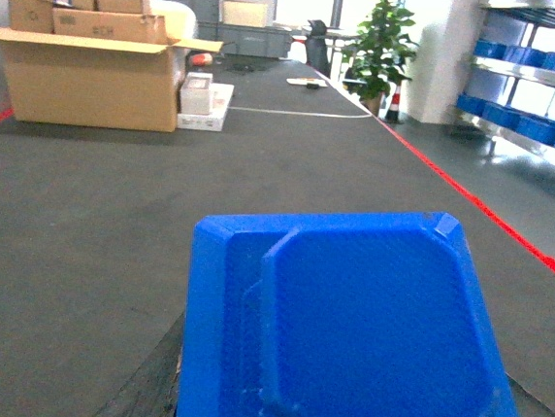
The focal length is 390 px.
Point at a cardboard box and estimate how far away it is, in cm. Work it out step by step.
Position in the image: (30, 14)
Edges: (9, 11), (51, 11)
Size in pixels = 51 - 9 = 42 px
True size ≈ 11.8 cm
Distance = focal length × true size / size in pixels = 390 × 11.8 / 42 = 109.6 cm
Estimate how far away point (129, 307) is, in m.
0.53
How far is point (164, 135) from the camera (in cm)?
117.3
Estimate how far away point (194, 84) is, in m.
1.27
